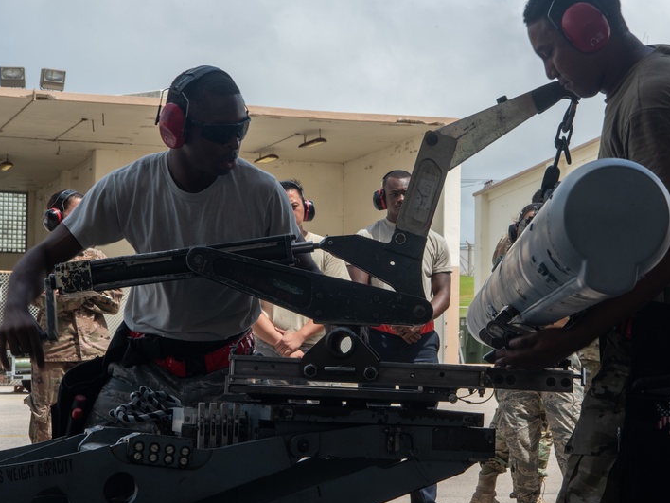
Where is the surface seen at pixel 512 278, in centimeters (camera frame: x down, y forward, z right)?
(7, 276, 46)

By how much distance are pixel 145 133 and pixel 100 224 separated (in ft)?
60.6

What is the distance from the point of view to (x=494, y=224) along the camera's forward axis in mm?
34928

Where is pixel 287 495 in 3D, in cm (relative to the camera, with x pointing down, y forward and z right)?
(64, 282, -13)

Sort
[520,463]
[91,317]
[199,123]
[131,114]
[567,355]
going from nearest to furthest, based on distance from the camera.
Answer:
[567,355]
[199,123]
[520,463]
[91,317]
[131,114]

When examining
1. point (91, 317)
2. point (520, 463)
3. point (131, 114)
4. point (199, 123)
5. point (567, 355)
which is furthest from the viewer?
point (131, 114)

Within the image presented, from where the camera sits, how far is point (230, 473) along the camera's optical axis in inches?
107

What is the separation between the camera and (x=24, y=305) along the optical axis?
3.28m

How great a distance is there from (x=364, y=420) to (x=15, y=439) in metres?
9.86

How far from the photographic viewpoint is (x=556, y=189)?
96.3 inches

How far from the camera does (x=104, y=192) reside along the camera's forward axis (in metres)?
3.94

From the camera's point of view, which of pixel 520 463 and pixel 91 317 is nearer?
pixel 520 463

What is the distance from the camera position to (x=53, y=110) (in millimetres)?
20093

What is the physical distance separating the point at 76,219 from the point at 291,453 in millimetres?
1527

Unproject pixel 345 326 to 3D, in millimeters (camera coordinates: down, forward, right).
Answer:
(207, 2977, 30)

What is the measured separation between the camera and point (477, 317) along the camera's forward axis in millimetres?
3155

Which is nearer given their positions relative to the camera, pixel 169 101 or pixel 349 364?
pixel 349 364

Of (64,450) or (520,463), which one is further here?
(520,463)

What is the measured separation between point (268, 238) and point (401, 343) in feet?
12.8

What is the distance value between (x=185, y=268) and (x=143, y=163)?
3.75ft

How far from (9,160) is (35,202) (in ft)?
17.8

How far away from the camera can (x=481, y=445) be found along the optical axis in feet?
9.25

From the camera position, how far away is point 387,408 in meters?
2.85
